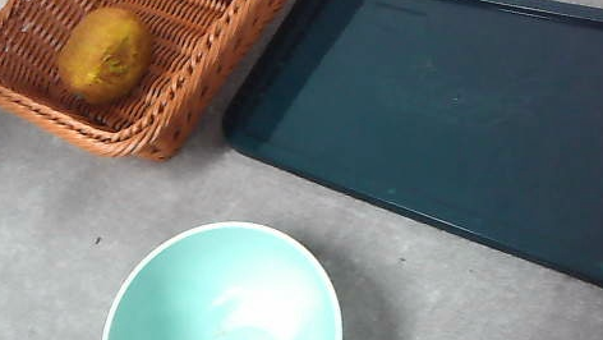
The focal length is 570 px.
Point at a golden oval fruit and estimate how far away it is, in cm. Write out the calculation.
Location: (106, 53)
Opposite edges: (81, 99), (132, 12)
Size in pixels = sqrt((132 - 81)^2 + (99 - 12)^2) = 101 px
Real size ≈ 7.0 cm
Distance = focal length * real size / size in pixels = 570 * 7.0 / 101 = 39.5 cm
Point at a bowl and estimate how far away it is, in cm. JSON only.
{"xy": [222, 331], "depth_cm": 32.9}
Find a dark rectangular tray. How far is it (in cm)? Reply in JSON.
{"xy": [441, 101], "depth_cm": 34.8}
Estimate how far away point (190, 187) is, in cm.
38.3
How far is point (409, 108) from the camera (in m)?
0.353
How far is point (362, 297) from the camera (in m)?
0.315
